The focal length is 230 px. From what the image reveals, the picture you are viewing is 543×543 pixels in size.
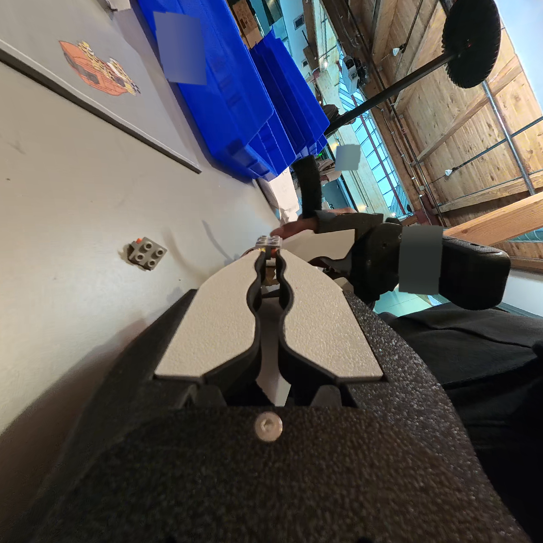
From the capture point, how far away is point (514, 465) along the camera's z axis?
6.93 inches

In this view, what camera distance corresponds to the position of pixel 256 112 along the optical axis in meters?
0.289

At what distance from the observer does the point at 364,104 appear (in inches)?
52.75

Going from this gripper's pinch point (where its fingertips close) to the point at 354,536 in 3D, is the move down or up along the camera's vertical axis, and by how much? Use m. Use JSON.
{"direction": "down", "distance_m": 0.053}

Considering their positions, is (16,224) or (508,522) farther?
(16,224)

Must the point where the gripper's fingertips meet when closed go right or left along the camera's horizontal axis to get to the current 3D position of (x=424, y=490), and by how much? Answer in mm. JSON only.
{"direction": "right", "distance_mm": 28}

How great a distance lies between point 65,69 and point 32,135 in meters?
0.067

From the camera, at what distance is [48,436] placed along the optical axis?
75mm

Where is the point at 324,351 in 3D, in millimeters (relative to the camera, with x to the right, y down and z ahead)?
(16, 24, 70)

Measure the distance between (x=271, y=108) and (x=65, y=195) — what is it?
0.845 ft

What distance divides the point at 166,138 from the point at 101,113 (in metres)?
0.070

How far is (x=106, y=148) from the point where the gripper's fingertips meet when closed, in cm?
12.9

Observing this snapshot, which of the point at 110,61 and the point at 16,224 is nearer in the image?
the point at 16,224

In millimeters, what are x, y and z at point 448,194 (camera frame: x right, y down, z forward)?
(3570, -1550, 4583)

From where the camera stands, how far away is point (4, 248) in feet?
0.278

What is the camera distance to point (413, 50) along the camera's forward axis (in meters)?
3.799

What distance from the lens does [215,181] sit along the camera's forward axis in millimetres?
299

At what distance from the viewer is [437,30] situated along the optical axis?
3.177 m

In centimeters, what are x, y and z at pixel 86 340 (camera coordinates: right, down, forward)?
(-7.8, 2.9, 9.6)

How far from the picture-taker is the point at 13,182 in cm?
9.5

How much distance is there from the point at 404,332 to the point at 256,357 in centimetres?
33.0

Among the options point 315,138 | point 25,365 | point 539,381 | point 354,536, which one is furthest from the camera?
point 315,138

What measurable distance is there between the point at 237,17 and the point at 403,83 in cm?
169.7

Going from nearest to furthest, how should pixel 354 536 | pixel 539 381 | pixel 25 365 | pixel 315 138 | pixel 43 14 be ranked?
1. pixel 354 536
2. pixel 25 365
3. pixel 43 14
4. pixel 539 381
5. pixel 315 138

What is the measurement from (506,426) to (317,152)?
816mm

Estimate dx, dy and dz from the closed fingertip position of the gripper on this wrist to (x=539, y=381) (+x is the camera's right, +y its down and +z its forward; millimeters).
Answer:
(249, 113, 68)
